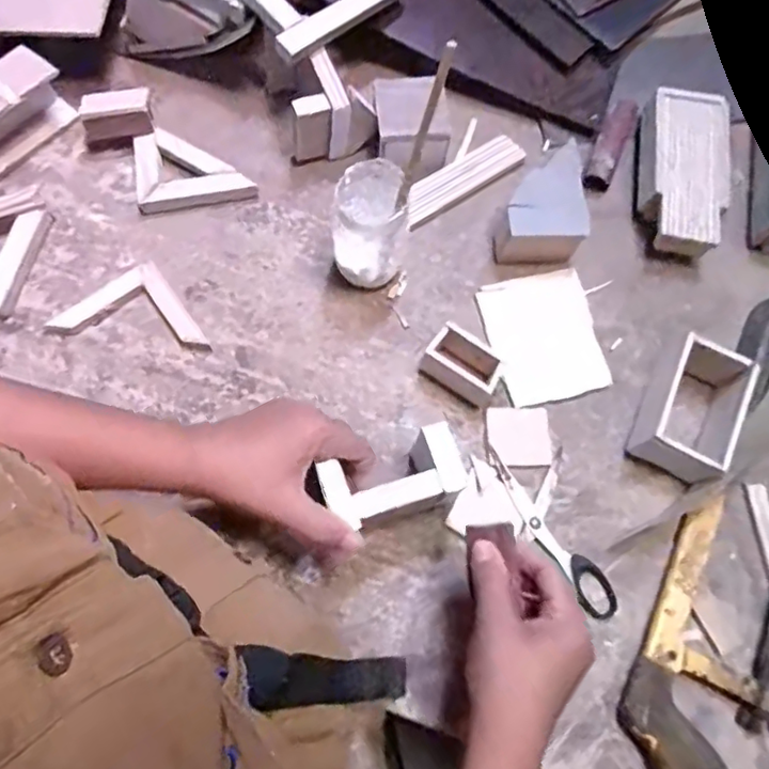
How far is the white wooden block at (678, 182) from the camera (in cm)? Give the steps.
Endpoints: (688, 91), (679, 256)
Physical span ≈ 15.6 cm
Span in pixels = sqrt((688 - 679)^2 + (256 - 91)^2) = 165 px
Focal length ≈ 600 px
Depth = focal length * physical span / span in pixels = 600 * 15.6 / 165 = 56.7 cm
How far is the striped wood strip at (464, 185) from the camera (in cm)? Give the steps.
Endpoints: (407, 222), (524, 150)
Physical span ≈ 13.2 cm
Span in pixels = sqrt((524 - 407)^2 + (222 - 150)^2) = 137 px
Depth = focal length * physical span / span in pixels = 600 * 13.2 / 137 = 57.8 cm
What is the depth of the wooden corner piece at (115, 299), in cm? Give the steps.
Endpoints: (45, 326), (211, 347)
Physical span ≈ 14.3 cm
Span in pixels = sqrt((211 - 45)^2 + (347 - 326)^2) = 167 px
Depth = focal length * physical span / span in pixels = 600 * 14.3 / 167 = 51.4 cm
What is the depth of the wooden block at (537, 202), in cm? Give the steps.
Endpoints: (568, 141), (568, 260)
Physical span ≈ 10.9 cm
Span in pixels = 260 - 141 = 119 px
Depth = focal length * physical span / span in pixels = 600 * 10.9 / 119 = 55.0 cm
